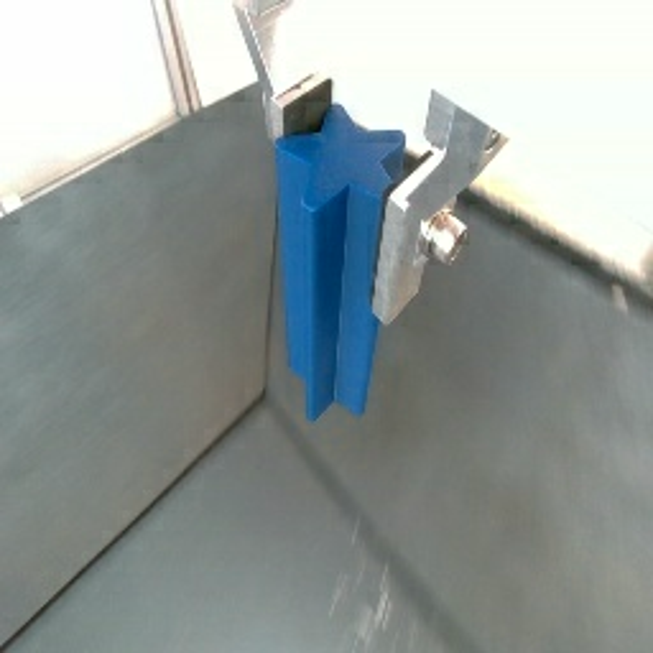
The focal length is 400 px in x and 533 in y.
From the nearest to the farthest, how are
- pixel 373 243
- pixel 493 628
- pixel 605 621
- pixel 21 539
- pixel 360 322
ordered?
pixel 373 243, pixel 360 322, pixel 605 621, pixel 493 628, pixel 21 539

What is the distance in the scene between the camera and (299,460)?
14.41 inches

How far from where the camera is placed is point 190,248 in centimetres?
36.7

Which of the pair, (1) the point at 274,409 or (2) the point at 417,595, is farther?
(1) the point at 274,409

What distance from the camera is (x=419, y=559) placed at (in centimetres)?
29.5

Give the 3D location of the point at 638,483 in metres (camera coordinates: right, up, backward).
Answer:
(0.186, -0.067, -0.230)

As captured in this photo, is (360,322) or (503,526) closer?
(360,322)

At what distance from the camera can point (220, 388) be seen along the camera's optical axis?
0.378 metres

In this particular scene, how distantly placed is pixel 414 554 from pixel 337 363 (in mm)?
187

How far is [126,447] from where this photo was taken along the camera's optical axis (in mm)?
337

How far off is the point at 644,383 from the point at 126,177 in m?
0.395

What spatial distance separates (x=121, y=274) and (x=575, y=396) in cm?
34.8

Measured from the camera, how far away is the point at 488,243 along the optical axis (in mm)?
286

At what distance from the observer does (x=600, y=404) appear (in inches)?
9.55

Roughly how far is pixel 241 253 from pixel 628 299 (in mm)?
307

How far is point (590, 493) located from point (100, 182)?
0.399m

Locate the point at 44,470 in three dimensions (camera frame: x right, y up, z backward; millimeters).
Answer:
(-213, -83, -308)

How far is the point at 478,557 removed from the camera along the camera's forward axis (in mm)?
272

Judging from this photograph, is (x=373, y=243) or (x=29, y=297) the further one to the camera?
(x=29, y=297)

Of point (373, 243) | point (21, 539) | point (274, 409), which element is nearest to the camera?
point (373, 243)

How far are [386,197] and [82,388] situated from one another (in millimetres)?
304

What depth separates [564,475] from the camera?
24.9 centimetres

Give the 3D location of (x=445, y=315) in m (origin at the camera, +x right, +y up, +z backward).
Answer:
(0.095, 0.008, -0.300)
